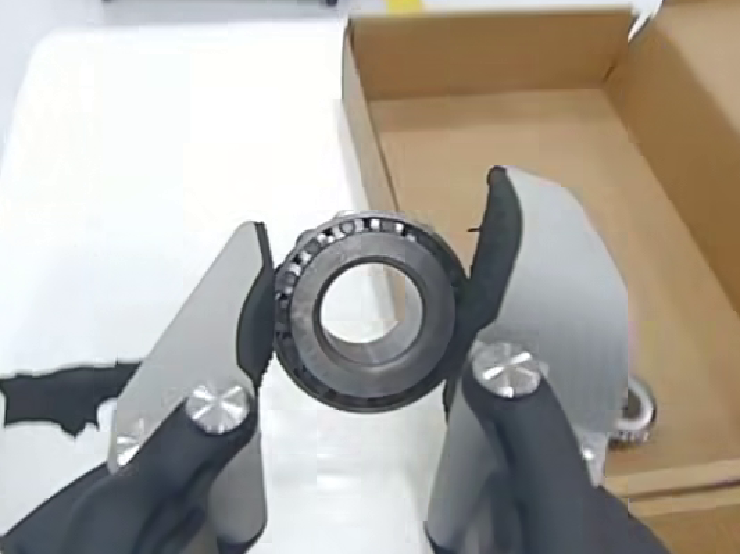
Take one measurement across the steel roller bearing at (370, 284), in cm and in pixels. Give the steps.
Actual size ≈ 3.7 cm
Opposite edges: (366, 412), (373, 213)
Size in pixels = √((373 - 366)² + (412 - 213)²) = 199 px
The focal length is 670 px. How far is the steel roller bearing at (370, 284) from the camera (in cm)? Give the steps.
Distance = focal length · actual size / size in pixels = 670 · 3.7 / 199 = 12.5 cm
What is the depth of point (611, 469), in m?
0.317
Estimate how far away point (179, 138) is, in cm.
45.1
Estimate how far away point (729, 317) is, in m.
0.376
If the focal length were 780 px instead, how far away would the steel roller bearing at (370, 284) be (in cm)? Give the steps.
Distance = focal length · actual size / size in pixels = 780 · 3.7 / 199 = 14.5 cm
